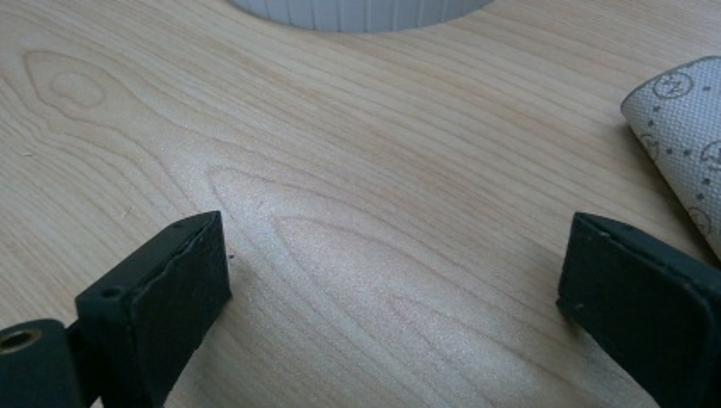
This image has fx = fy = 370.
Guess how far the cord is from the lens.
This image doesn't seem to have a cord in it.

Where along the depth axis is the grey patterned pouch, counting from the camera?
98 millimetres

